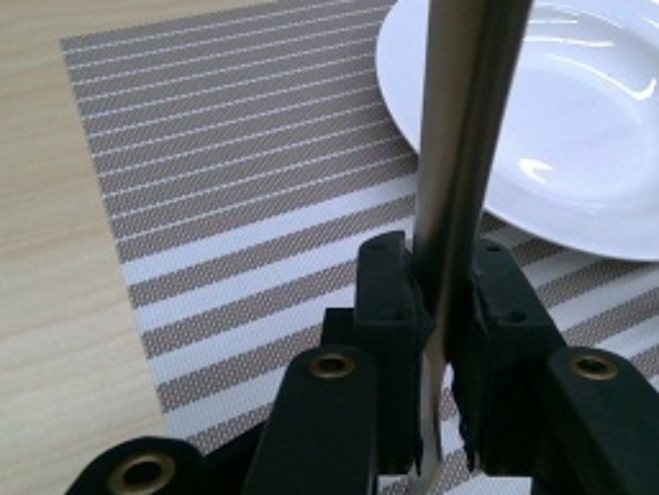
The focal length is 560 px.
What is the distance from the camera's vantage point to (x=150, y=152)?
0.275 m

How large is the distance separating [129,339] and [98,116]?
0.123 m

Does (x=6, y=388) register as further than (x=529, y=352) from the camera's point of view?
Yes

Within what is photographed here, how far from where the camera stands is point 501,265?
3.67 inches

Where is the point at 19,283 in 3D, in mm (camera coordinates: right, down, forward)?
(-123, 14, 235)

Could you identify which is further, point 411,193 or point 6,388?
point 411,193

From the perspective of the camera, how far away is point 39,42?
313 mm

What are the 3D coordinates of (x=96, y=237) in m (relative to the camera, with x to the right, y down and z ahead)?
(-0.099, -0.004, 0.248)

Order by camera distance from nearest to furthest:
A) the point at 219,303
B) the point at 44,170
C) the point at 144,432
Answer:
the point at 144,432, the point at 219,303, the point at 44,170

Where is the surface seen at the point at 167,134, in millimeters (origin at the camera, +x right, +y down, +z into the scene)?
(-78, -55, 281)

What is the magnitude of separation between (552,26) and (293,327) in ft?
0.784

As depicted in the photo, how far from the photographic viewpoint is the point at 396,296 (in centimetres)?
8.3

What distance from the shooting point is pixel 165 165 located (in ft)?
0.888

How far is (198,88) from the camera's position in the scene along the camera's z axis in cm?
30.0

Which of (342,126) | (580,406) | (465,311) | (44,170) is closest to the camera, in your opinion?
(580,406)

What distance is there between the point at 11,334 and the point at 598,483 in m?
0.224

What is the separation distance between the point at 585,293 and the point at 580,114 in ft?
0.368

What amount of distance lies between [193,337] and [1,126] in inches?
5.78

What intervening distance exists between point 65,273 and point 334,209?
116 mm

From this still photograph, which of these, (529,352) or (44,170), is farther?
(44,170)

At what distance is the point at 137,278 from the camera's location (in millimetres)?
238

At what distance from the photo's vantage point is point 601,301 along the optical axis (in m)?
0.243

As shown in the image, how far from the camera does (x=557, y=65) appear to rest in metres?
0.319
